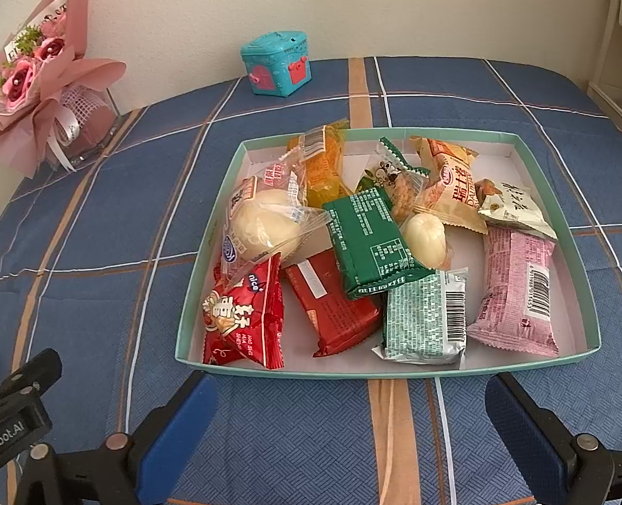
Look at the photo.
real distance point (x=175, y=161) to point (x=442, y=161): 326 mm
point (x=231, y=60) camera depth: 498 mm
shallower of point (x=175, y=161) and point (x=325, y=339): point (x=325, y=339)
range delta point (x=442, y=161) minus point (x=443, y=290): 44 mm
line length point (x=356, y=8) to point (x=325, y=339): 514 mm
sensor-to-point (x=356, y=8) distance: 418 mm
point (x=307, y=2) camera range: 415 mm
